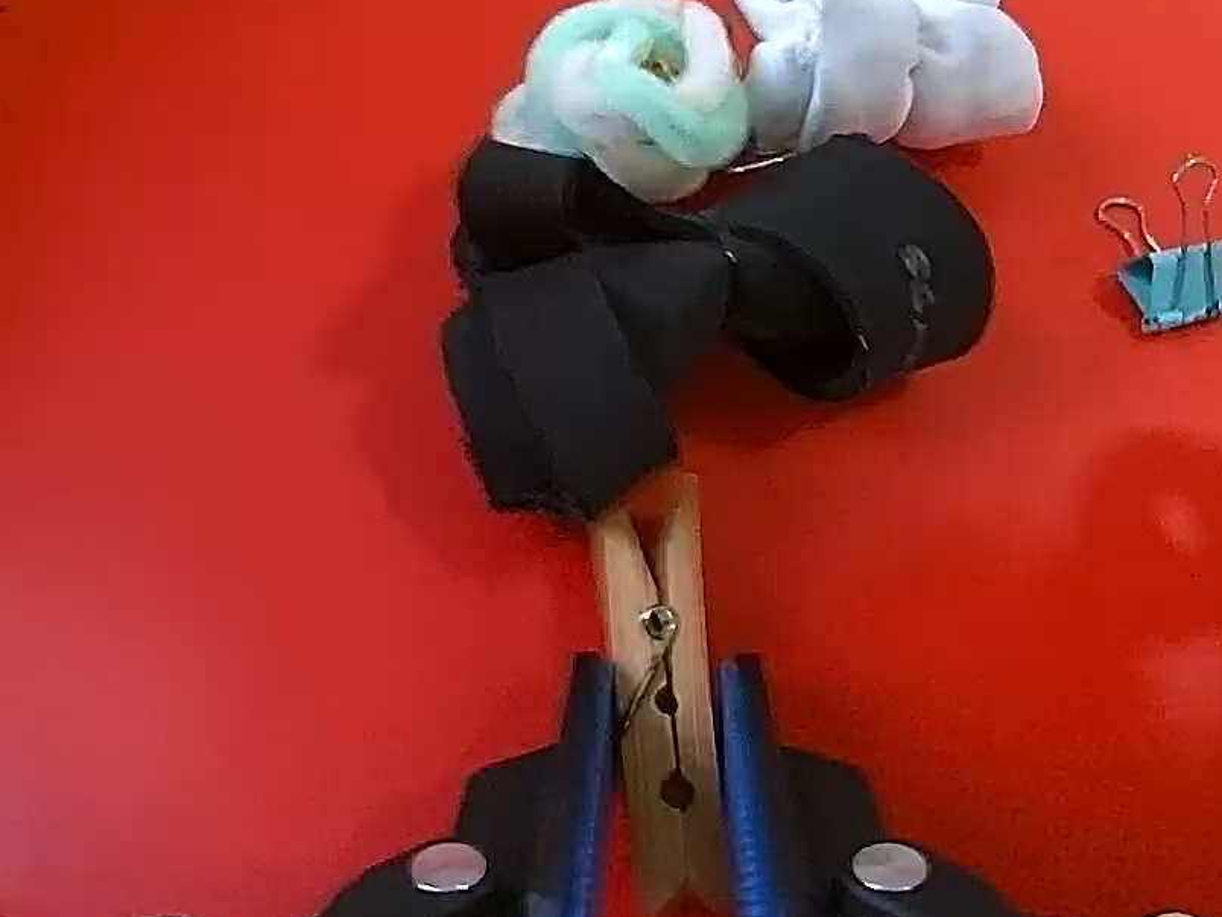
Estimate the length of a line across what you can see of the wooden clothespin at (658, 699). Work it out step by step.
Real size ≈ 5.0 cm
Opposite edges: (645, 541), (676, 904)
Size in the image = √((676 − 645)² + (904 − 541)²) = 364 px
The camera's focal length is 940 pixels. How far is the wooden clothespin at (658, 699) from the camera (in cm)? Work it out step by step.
Depth = focal length × real size / size in the image = 940 × 5.0 / 364 = 12.9 cm
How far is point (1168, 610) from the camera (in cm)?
14.2
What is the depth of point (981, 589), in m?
0.141
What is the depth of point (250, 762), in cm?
12.1
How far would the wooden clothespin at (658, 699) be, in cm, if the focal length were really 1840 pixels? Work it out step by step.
Depth = focal length × real size / size in the image = 1840 × 5.0 / 364 = 25.3 cm
